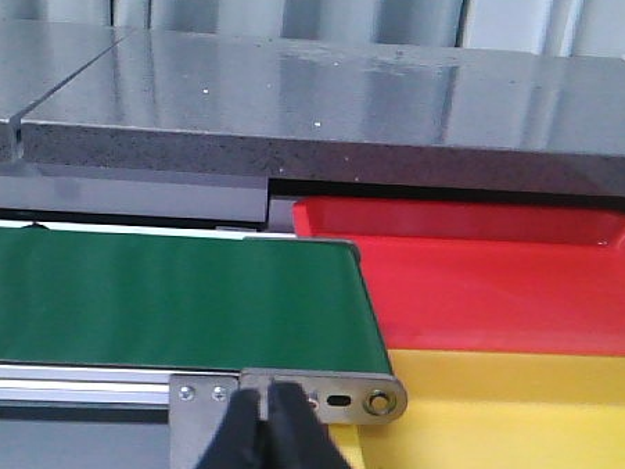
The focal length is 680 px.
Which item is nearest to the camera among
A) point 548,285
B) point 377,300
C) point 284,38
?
point 377,300

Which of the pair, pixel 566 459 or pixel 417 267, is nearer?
pixel 566 459

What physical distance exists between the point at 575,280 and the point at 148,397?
41.2 cm

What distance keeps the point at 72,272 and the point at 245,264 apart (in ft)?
0.341

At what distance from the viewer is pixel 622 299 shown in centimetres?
57.7

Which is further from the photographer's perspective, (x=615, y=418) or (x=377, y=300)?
(x=377, y=300)

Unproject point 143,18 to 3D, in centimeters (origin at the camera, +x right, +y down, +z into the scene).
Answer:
(-28.9, -36.8, 116.4)

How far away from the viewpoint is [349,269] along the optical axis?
0.429 m

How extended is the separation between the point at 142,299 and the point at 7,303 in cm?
7.0

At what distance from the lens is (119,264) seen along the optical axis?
0.406 meters

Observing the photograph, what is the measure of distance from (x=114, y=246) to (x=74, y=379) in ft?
0.436

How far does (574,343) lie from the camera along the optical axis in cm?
44.1

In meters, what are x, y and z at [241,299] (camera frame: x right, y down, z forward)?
(-0.040, 0.036, 0.383)

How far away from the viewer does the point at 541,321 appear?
529 mm

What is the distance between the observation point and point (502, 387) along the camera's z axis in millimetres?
428

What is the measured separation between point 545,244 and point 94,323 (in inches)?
18.13

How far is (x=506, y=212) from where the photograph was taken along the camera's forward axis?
0.650 m

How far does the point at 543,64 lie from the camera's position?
1085 mm

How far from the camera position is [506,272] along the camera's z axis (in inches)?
23.67

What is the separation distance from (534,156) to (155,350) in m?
0.416

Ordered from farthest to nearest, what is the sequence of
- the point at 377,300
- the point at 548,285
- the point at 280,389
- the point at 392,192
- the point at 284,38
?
the point at 284,38, the point at 392,192, the point at 548,285, the point at 377,300, the point at 280,389

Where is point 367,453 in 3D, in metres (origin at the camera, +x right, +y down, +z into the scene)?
(0.030, 0.120, 0.375)

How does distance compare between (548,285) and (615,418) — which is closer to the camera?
(615,418)
